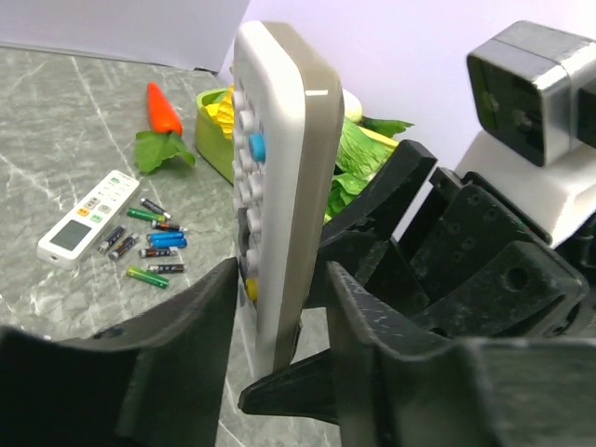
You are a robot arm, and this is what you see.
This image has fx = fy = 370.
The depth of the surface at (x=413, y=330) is eight centimetres.
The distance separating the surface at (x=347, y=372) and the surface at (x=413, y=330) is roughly two centimetres.
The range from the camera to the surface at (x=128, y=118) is fifty-seven centimetres.
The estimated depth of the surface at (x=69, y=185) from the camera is forty-two centimetres.
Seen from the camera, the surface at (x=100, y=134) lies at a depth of fifty-one centimetres.
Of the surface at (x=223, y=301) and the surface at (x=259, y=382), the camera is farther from the surface at (x=259, y=382).
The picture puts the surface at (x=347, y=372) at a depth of nine centimetres.
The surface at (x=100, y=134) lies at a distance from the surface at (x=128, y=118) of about seven centimetres.
